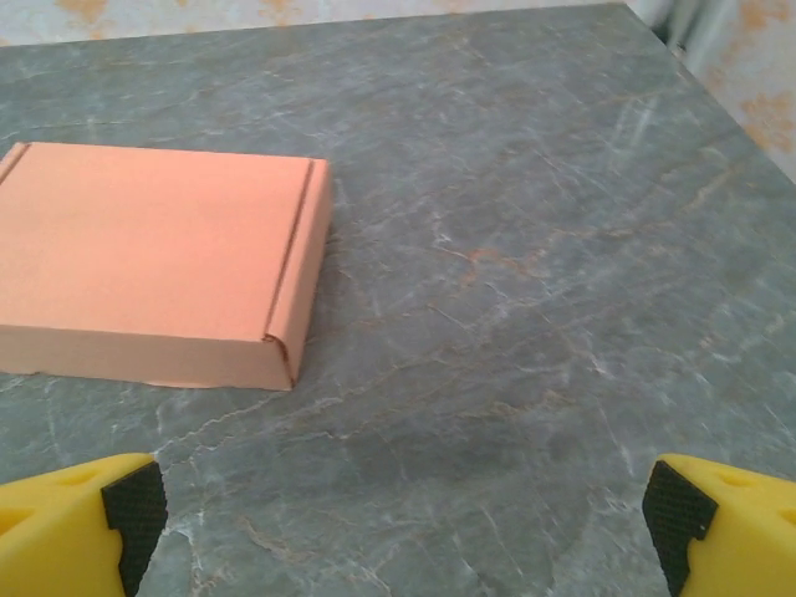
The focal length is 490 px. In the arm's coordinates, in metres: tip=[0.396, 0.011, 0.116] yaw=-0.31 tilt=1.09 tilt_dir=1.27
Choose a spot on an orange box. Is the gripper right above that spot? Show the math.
Orange box: pixel (156, 275)
Spot straight below the gripper: (407, 557)
Error right in the image ≈ -0.100 m
Error up in the image ≈ 0.094 m
Image right, in the arm's axes = (cos(yaw), sin(yaw)) = (cos(-0.31), sin(-0.31)) = (0.952, -0.305)
Image up, in the arm's axes = (-sin(yaw), cos(yaw)) = (0.305, 0.952)
Move = error right × image right + error up × image up = -0.100 × (0.952, -0.305) + 0.094 × (0.305, 0.952) = (-0.067, 0.120) m
New position = tip + move = (0.396, 0.011) + (-0.067, 0.120) = (0.329, 0.131) m
Distance to move = √((-0.067)² + 0.120²) = 0.137 m
Lined up (within 0.02 m)? 0.137 ≥ 0.02, so no
